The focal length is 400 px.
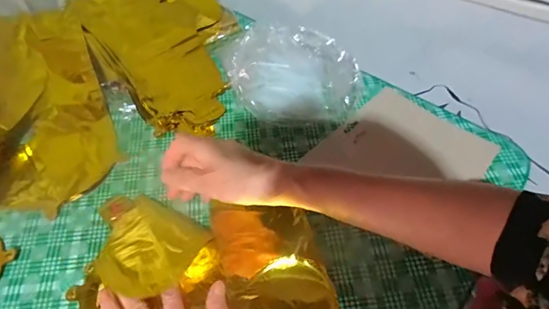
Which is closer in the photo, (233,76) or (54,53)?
(233,76)

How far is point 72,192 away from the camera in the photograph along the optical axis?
504 mm

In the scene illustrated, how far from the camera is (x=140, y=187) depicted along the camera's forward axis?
511 millimetres

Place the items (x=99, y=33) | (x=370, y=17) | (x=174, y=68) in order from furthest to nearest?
(x=99, y=33) > (x=370, y=17) > (x=174, y=68)

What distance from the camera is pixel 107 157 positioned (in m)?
0.533

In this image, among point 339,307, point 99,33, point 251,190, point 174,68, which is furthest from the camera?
point 99,33

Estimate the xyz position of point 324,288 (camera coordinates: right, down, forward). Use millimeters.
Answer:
(53, 141, 423)

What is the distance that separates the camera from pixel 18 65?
1.980ft

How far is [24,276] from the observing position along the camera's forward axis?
1.454 feet

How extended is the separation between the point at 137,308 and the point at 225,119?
27.0 centimetres

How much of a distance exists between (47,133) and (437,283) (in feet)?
1.712

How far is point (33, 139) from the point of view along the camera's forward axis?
541 millimetres

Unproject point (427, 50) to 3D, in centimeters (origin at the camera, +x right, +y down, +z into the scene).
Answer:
(26.7, -18.2, 70.3)

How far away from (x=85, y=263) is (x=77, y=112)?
224mm

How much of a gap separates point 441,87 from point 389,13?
6.31 inches

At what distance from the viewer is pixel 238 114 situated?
573 mm

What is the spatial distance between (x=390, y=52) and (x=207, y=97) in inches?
14.01

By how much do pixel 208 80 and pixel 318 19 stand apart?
0.841ft

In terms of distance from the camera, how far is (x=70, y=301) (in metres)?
0.427

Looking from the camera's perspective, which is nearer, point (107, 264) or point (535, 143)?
point (107, 264)

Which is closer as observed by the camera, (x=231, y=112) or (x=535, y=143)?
(x=231, y=112)

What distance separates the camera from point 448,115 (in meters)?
0.557

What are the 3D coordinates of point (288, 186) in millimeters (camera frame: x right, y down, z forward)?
(13, 29, 362)
